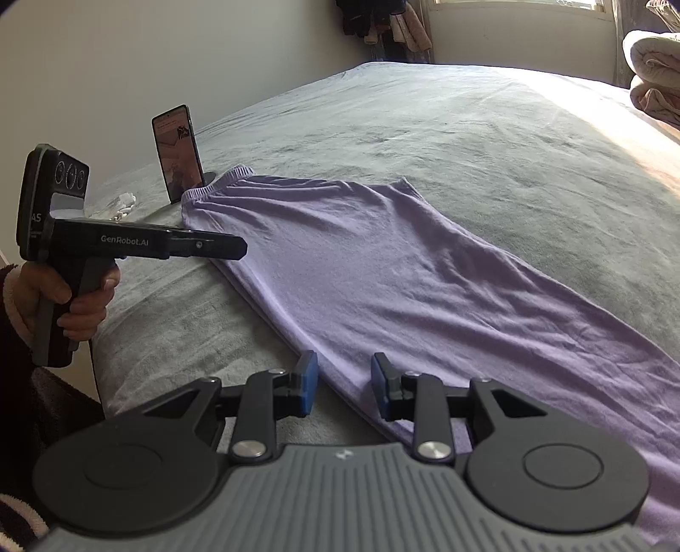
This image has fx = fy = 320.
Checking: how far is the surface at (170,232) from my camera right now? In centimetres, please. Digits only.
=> 18.8
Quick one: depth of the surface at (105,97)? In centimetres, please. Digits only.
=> 105.8
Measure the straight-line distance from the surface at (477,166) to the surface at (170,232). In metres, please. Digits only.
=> 0.326
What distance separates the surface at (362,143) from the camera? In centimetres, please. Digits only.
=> 46.2
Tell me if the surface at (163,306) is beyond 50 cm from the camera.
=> No.
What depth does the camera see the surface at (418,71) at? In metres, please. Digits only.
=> 1.127
